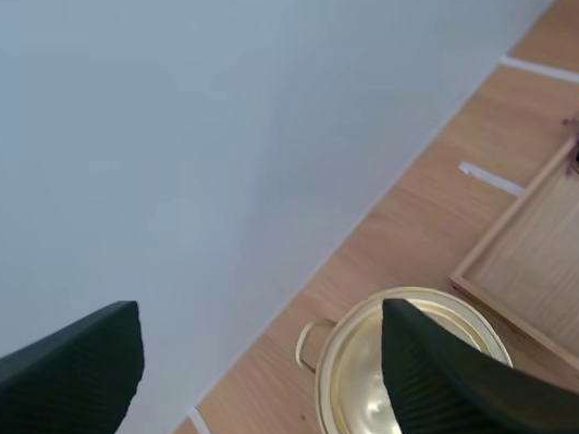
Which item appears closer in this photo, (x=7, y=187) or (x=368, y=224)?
(x=7, y=187)

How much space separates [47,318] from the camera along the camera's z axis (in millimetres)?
357

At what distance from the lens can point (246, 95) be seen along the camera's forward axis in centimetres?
36.2

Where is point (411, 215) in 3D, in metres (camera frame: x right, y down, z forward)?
(0.150, -0.001, 0.512)

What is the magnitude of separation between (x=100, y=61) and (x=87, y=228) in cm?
13.0

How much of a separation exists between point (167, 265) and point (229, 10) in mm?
231

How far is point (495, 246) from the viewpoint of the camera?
0.432 metres

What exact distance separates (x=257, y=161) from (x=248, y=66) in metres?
0.090

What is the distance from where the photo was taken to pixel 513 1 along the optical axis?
511 millimetres

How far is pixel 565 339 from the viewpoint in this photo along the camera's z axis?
362 millimetres

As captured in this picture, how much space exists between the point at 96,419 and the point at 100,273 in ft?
0.975

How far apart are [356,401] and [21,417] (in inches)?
13.40

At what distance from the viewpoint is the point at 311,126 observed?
1.387ft

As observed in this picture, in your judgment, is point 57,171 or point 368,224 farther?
point 368,224

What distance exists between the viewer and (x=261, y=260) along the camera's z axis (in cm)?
47.8

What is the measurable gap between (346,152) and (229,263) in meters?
0.177

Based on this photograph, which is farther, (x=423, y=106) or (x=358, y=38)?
(x=423, y=106)

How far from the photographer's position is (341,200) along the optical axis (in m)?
0.507

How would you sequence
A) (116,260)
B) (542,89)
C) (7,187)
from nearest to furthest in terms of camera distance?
(7,187), (116,260), (542,89)

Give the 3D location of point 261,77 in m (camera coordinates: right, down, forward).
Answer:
(-0.024, -0.120, 0.363)

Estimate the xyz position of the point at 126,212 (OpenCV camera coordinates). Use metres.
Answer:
(-0.133, -0.004, 0.351)

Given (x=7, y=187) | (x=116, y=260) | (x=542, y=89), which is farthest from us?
(x=542, y=89)

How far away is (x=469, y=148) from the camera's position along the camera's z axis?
515 millimetres
